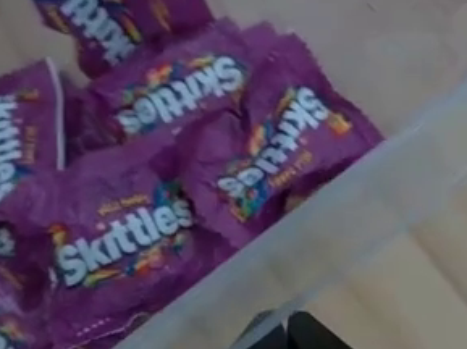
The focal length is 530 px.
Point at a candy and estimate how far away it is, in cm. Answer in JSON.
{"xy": [264, 160], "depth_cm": 20.2}
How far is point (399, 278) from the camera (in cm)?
21.7
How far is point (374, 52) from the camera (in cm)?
23.6
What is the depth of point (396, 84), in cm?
23.2
